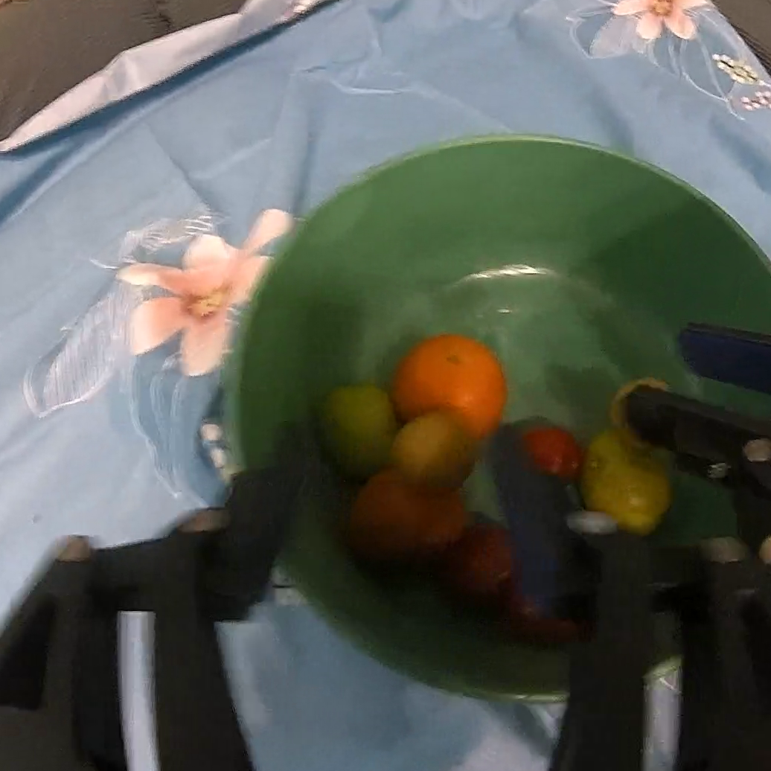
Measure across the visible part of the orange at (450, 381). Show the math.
Physical span ≈ 4.4 cm
Endpoints: (396, 369), (506, 395)
Span in the image = √((506 − 396)² + (395 − 369)²) = 113 px
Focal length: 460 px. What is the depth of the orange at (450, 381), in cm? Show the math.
Depth = focal length × physical span ÷ span in the image = 460 × 4.4 ÷ 113 = 17.9 cm
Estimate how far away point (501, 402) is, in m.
0.173
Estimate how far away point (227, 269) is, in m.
0.233
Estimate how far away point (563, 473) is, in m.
0.162
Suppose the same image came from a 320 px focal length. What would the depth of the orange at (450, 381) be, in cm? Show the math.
Depth = focal length × physical span ÷ span in the image = 320 × 4.4 ÷ 113 = 12.5 cm
